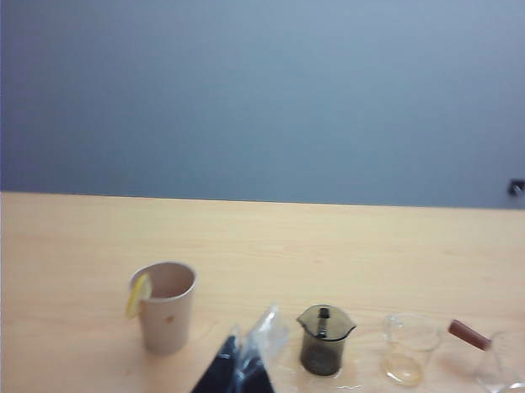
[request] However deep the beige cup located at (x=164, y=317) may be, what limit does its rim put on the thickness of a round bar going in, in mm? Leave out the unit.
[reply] 65
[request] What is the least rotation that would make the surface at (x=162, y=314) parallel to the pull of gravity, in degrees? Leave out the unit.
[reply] 8
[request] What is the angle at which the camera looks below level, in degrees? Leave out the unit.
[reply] 26
